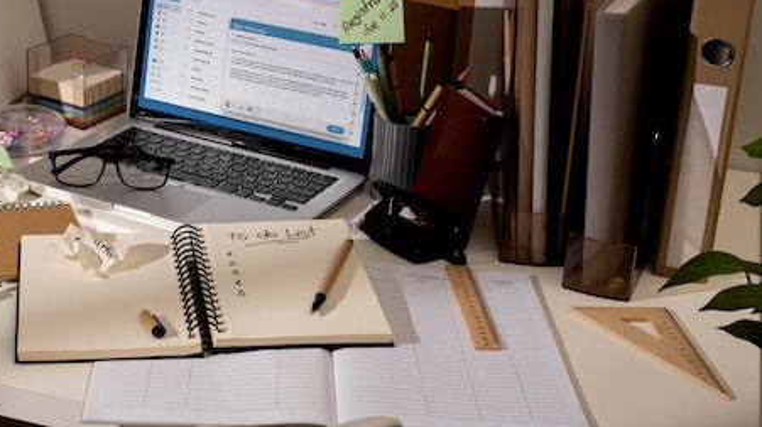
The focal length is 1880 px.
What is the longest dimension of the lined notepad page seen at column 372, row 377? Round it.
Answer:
roughly 0.4 metres
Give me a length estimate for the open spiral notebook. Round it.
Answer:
roughly 0.3 metres
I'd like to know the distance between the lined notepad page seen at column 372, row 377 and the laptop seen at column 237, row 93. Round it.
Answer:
roughly 0.5 metres
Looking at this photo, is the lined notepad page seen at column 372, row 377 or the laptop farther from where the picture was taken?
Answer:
the laptop
